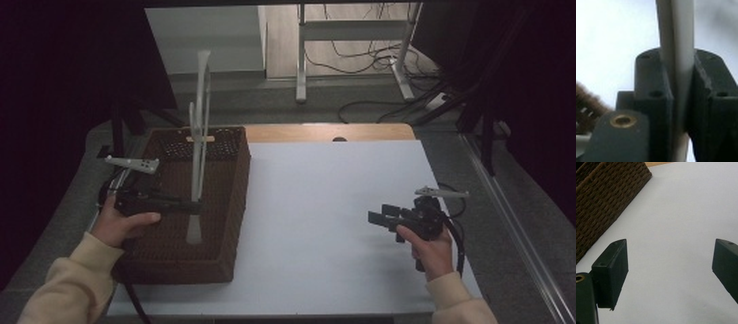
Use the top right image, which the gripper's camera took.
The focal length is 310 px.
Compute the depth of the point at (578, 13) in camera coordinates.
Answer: 39.2 cm
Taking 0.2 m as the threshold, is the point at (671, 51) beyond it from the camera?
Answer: No
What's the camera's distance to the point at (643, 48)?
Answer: 41.5 cm
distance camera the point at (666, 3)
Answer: 9.3 cm
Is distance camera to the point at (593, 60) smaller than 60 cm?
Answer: Yes
